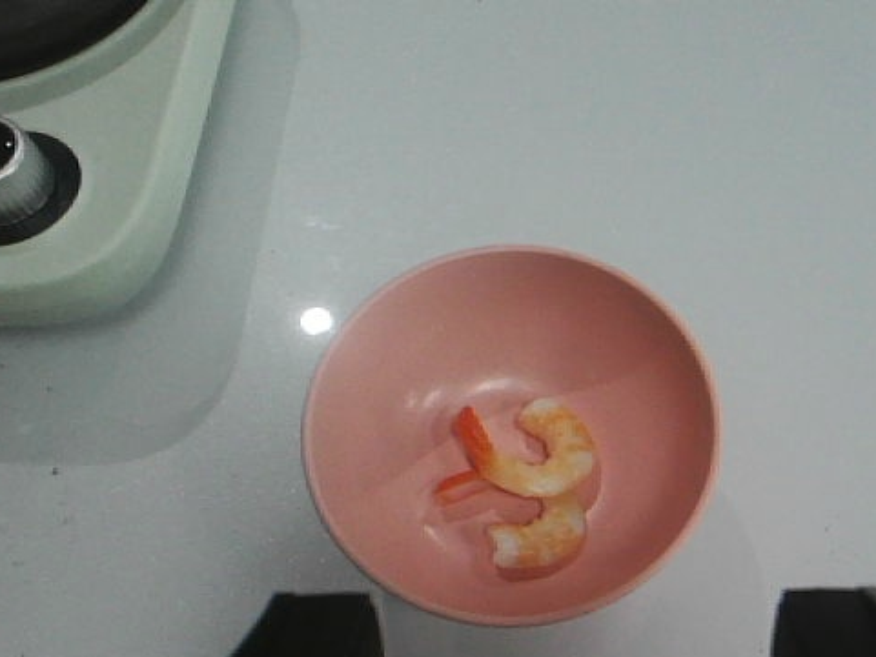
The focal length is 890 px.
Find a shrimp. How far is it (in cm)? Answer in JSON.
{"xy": [545, 541], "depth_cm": 31.8}
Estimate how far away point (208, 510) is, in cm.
33.7
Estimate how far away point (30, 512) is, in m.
0.33
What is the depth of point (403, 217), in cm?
39.6
